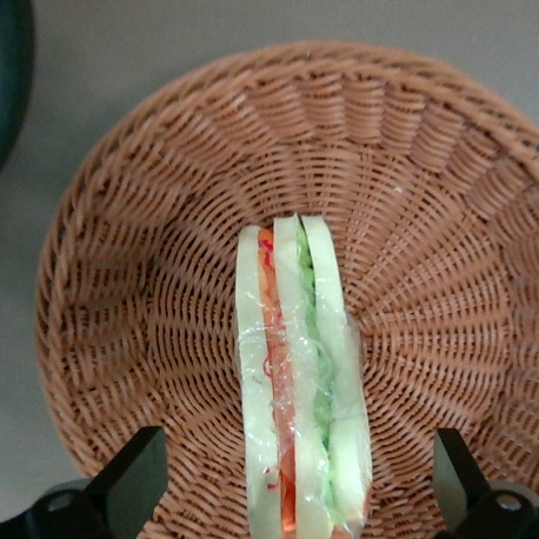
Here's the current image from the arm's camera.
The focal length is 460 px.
To spot the basket at pixel (476, 200) near the end of an edge-to-edge sweep of the photo, should the sweep begin at the right or left edge?
left
Suppose the image is mirrored across its horizontal midline. Is the basket at pixel (476, 200) then right or left of centre?
right
